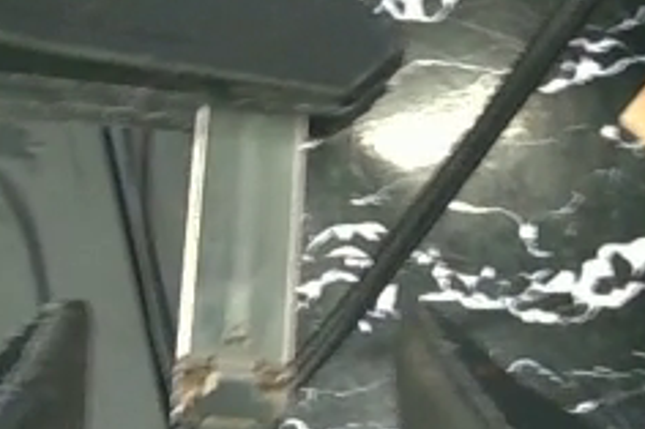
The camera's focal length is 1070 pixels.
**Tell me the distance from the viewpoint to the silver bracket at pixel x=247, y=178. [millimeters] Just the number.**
136

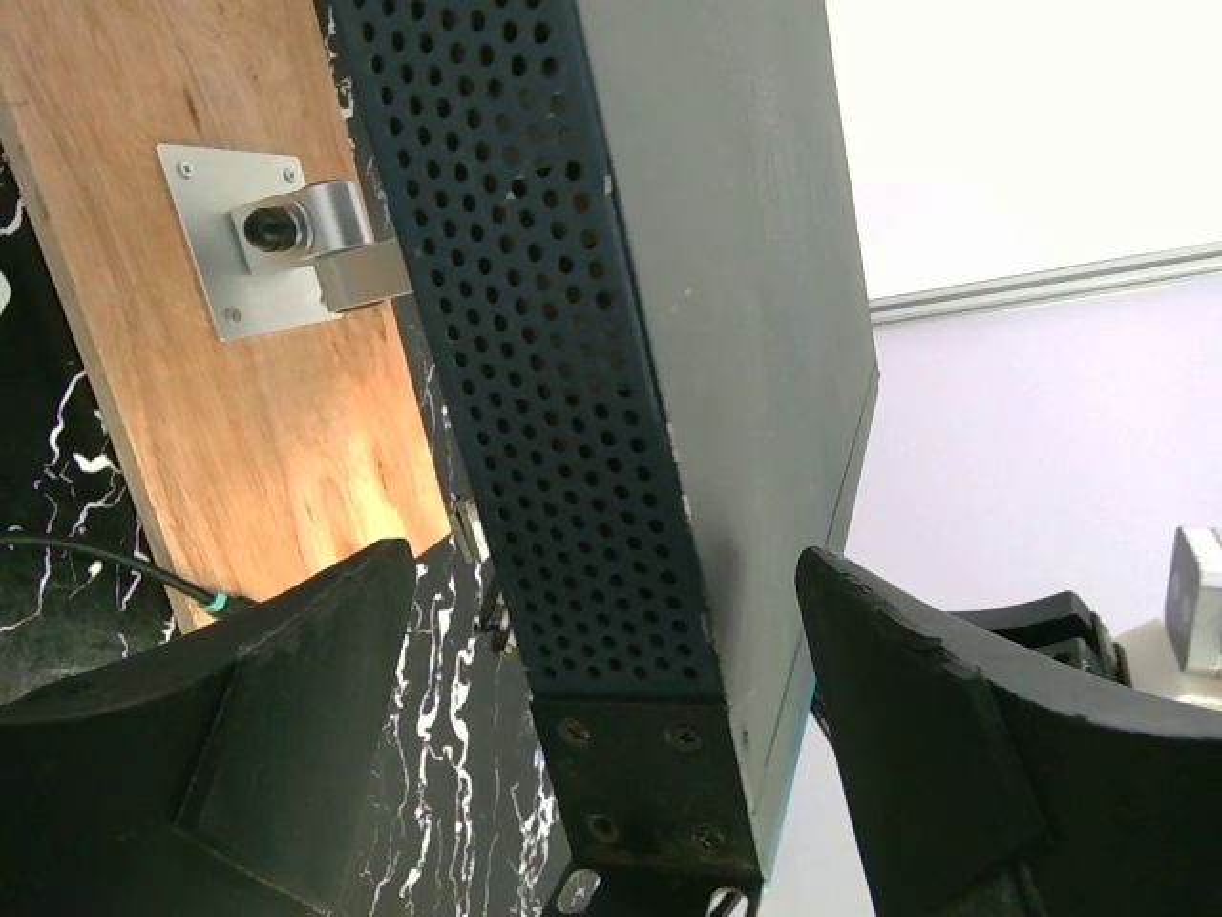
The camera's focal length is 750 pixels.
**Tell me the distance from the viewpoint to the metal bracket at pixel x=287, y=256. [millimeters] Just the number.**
401

